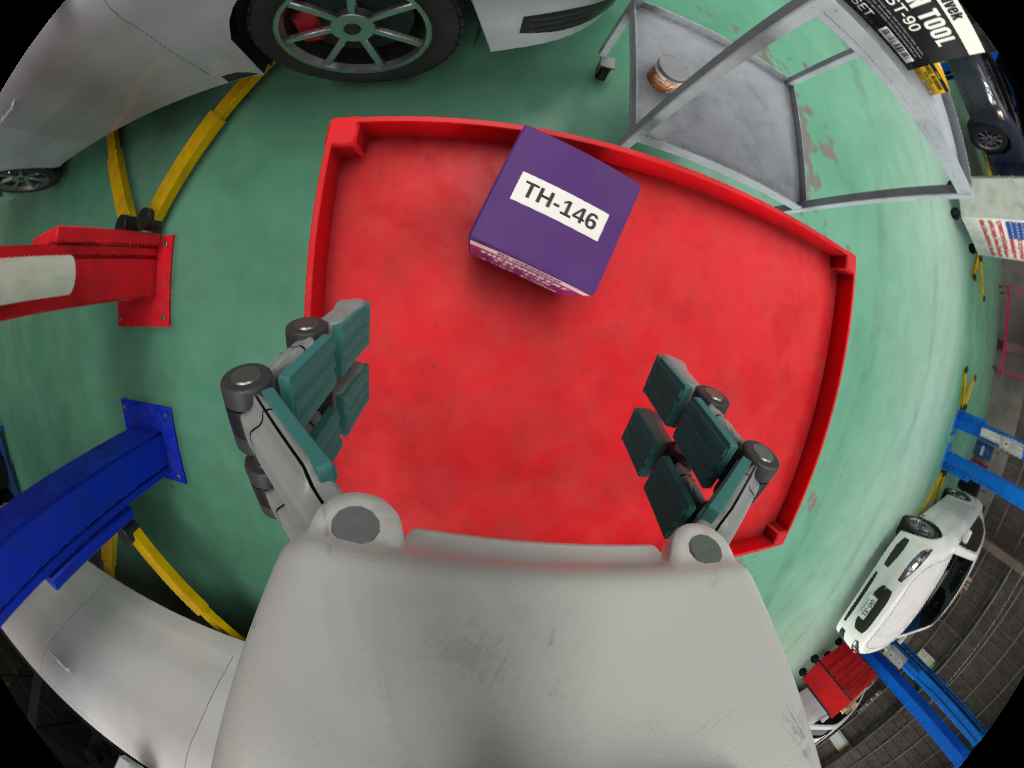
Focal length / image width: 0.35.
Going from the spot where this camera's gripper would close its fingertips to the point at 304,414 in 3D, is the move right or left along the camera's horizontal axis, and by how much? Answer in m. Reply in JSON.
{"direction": "left", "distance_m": 0.057}

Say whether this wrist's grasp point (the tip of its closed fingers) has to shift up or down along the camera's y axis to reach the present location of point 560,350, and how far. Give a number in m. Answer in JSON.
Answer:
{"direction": "up", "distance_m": 0.025}

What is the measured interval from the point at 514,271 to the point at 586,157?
0.104 metres

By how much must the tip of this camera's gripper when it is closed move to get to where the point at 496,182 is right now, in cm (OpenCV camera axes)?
(-0.8, -11.7, 3.9)

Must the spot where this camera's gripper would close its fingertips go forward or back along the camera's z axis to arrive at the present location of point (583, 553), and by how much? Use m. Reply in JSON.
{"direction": "back", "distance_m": 0.093}

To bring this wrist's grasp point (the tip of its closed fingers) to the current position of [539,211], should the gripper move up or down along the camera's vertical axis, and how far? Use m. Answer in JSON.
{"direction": "up", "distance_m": 0.100}

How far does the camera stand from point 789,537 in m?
1.756

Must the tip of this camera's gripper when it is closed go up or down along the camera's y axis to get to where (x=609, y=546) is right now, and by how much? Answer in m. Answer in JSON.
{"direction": "down", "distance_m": 0.033}

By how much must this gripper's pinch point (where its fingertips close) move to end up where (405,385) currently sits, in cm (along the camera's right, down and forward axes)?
(-8.9, 0.4, 14.3)

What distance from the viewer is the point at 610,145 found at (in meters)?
0.232

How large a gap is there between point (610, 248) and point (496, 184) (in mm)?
80

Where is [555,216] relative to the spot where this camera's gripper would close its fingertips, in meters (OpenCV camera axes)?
(0.027, -0.098, 0.047)

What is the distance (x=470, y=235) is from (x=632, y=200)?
0.106 meters

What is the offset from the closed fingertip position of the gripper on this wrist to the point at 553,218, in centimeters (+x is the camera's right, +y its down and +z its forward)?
(2.6, -9.6, 4.8)

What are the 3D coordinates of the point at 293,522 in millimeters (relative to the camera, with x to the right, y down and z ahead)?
(-57, 36, 76)

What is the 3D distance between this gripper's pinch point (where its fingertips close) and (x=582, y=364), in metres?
0.169

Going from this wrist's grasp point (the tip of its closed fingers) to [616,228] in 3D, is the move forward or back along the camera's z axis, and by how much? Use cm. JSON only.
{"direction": "forward", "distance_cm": 5.3}

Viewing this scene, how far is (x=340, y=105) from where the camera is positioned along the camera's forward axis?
36.20 inches

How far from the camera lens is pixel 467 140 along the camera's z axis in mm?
246

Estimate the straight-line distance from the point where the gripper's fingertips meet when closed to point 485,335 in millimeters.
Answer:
147
